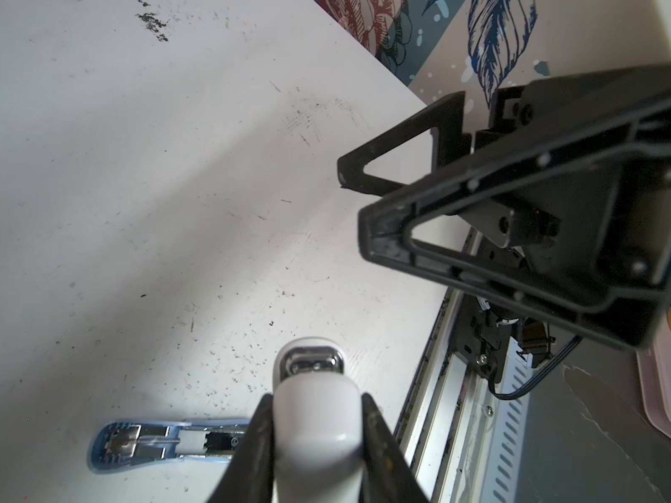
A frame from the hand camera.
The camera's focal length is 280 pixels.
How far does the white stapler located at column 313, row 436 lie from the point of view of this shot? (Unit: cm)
7.0 cm
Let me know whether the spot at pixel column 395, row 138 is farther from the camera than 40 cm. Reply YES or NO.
NO
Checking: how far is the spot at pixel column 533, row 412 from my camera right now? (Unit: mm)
357 mm
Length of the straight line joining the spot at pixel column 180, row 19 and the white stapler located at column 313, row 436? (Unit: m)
0.476 m
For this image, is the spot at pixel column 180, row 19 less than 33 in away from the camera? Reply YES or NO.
YES
